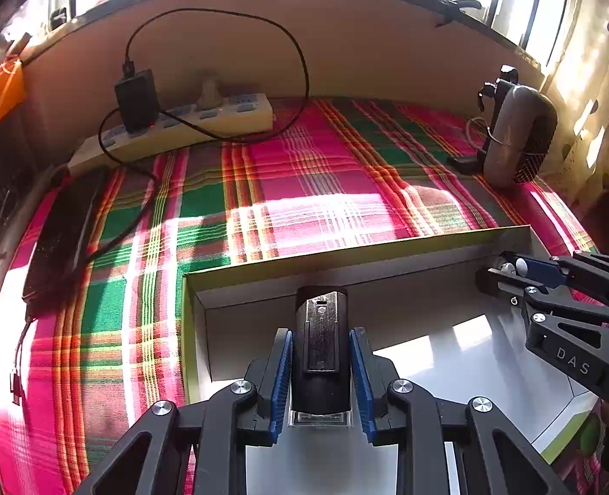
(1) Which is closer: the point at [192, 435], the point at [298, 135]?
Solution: the point at [192, 435]
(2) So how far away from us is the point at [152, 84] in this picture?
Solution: around 22.9 centimetres
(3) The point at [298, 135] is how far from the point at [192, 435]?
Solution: around 28.2 centimetres
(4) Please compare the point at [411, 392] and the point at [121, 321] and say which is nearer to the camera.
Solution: the point at [411, 392]
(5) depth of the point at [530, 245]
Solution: around 15.5 centimetres
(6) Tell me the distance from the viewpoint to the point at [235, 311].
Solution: around 13.7 centimetres
